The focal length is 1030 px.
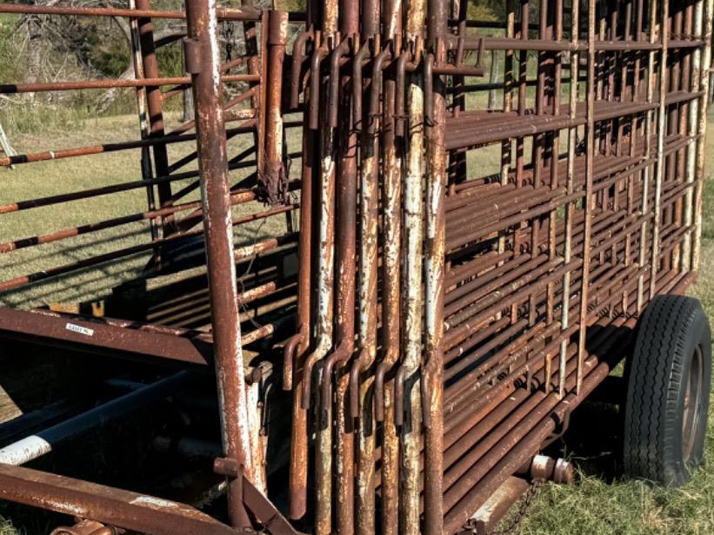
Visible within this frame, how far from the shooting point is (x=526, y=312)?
398cm

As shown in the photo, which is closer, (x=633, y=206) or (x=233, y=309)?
(x=233, y=309)

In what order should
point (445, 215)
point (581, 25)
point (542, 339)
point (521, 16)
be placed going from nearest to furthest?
point (445, 215) → point (542, 339) → point (521, 16) → point (581, 25)

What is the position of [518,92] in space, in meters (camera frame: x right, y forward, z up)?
(0.67, 4.30, 0.73)

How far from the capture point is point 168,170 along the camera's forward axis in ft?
15.2

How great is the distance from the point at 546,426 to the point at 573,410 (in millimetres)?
527

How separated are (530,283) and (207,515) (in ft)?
4.24

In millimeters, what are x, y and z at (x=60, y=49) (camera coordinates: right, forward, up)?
(-7734, 26437, 5699)

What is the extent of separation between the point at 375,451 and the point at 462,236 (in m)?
0.74

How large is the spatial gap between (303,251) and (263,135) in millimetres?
312

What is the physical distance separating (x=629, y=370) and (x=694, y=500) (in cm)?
62

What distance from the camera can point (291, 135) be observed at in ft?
46.9

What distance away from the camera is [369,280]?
2535 mm

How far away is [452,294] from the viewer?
3.04 metres

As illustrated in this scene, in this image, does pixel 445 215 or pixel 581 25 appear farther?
pixel 581 25

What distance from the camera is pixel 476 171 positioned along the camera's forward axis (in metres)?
13.2

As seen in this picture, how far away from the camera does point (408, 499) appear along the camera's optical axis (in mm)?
2538

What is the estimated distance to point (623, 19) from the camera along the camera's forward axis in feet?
16.6

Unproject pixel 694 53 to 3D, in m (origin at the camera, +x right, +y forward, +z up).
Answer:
(1.85, 5.71, 1.18)

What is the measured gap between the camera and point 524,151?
4917 millimetres

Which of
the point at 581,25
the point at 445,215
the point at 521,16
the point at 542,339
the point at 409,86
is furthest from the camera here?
the point at 581,25

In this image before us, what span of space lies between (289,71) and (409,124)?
370 mm
